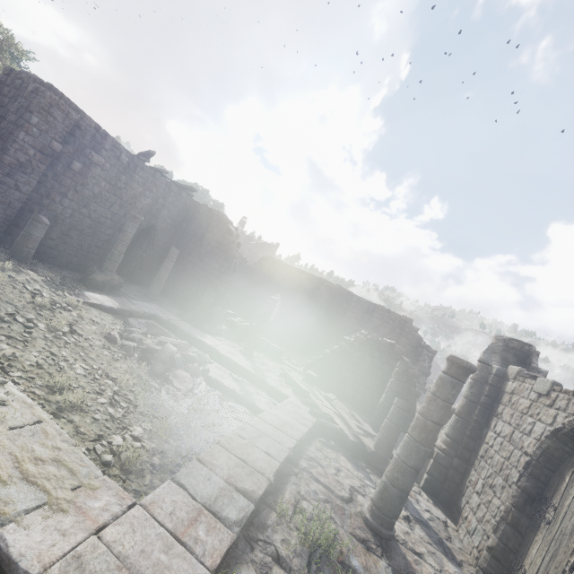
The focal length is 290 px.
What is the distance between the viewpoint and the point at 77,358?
21.3 ft

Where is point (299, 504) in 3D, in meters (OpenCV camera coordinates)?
(0.23, 4.16, 5.49)

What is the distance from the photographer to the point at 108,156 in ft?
46.7

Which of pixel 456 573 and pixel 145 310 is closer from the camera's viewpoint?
pixel 456 573

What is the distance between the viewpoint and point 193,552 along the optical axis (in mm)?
3395

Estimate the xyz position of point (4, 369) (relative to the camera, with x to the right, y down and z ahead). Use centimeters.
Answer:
(-468, 136, 475)

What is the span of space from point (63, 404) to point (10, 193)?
11203mm

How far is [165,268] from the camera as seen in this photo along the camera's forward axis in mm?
16812

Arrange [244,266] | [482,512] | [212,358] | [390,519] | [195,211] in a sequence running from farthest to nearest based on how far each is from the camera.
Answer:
[244,266] → [195,211] → [212,358] → [482,512] → [390,519]

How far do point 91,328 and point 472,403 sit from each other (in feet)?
40.1

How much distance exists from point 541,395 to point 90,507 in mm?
9497

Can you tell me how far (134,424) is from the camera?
5.60m

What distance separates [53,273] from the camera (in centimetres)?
1128

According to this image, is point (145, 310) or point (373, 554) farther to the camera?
point (145, 310)

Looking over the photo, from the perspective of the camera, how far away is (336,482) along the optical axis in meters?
6.92

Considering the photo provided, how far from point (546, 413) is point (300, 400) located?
6.99 m

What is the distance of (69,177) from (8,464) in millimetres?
13821

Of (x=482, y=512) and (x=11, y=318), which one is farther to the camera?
(x=482, y=512)

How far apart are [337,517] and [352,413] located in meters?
6.61

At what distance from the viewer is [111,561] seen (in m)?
2.90

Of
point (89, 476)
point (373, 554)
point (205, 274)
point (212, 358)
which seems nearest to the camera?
point (89, 476)

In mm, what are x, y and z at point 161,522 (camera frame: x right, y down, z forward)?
(-1551, 2919, 3559)

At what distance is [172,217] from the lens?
19547 mm
